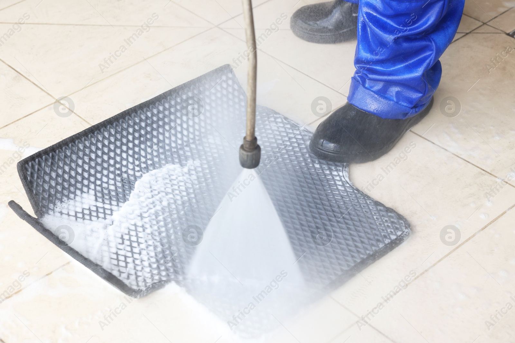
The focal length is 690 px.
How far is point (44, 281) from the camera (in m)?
1.24
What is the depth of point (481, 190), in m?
1.39
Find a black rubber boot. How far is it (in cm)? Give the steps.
Location: (359, 134)
Edges: (309, 145), (430, 110)
Size in pixels = √((430 − 309)² + (145 − 110)²) = 126 px
Physical size ≈ 26.3 cm
Distance from the camera = focal length × physical size / size in pixels = 690 × 26.3 / 126 = 144.0 cm
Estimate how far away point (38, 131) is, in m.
1.53
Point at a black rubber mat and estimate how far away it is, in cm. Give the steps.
Location: (198, 191)
Edges: (22, 176), (405, 219)
Size in pixels = √((405 − 22)² + (219 − 176)²) = 385 px
Physical size ≈ 76.1 cm
Distance from the camera = focal length × physical size / size in pixels = 690 × 76.1 / 385 = 136.4 cm
